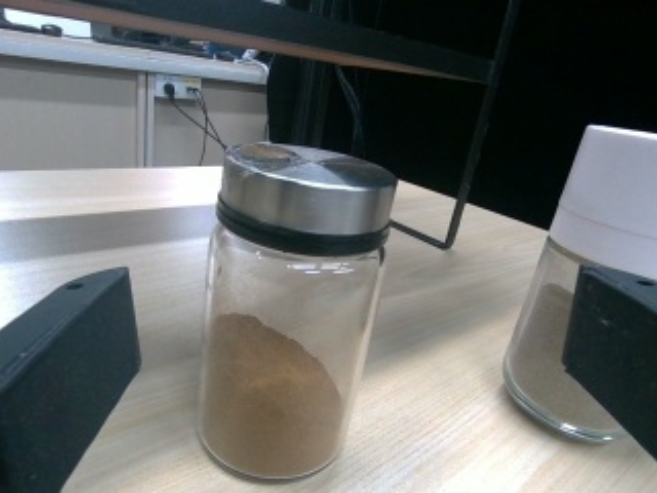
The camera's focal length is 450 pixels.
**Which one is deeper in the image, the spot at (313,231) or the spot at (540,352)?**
The spot at (540,352), it's more distant.

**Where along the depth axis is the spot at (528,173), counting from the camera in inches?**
Roughly 45.0 in.

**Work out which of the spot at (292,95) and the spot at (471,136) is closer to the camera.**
Closer: the spot at (471,136)

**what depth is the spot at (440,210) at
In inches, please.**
About 24.9 in.

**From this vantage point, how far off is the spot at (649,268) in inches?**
I'd estimate 7.4 in.

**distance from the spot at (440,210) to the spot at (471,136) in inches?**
roughly 27.7 in

